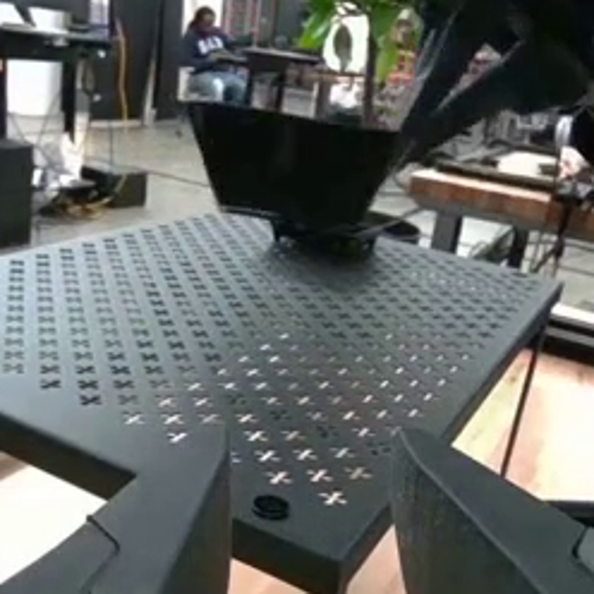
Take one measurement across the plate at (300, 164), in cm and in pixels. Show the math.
True size: about 8.8 cm
Edges: (205, 163), (376, 189)
Size in pixels = sqrt((376 - 205)^2 + (189 - 163)^2) = 173 px
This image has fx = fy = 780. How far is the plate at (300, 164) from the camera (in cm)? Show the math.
Distance from the camera = focal length * true size / size in pixels = 780 * 8.8 / 173 = 39.7 cm
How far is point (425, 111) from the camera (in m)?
0.317
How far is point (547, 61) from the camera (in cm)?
30.7
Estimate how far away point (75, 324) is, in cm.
30.3
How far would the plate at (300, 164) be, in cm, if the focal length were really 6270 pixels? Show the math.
Distance from the camera = focal length * true size / size in pixels = 6270 * 8.8 / 173 = 318.9 cm
